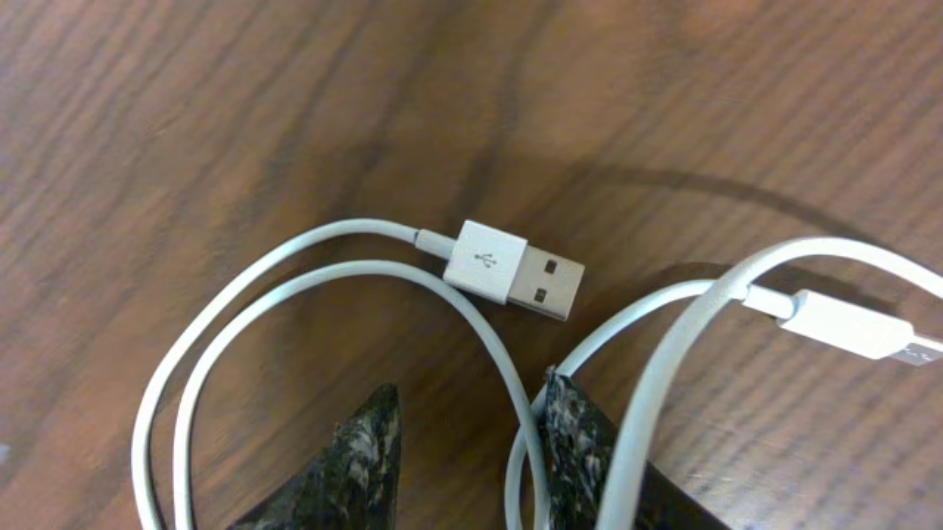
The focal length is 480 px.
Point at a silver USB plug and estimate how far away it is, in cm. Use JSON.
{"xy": [548, 277], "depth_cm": 9.5}
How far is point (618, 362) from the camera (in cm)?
9.5
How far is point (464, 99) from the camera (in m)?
0.104
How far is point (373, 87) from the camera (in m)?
0.107
